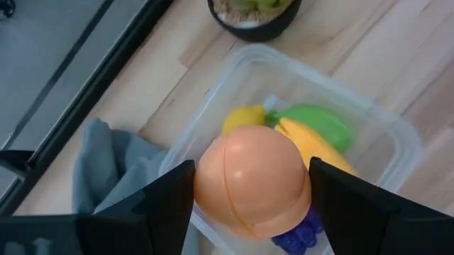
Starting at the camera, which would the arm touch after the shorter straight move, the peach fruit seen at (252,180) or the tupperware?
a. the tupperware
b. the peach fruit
b
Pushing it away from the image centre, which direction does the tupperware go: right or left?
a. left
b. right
b
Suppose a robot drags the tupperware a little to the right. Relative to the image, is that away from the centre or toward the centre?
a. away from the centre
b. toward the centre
a
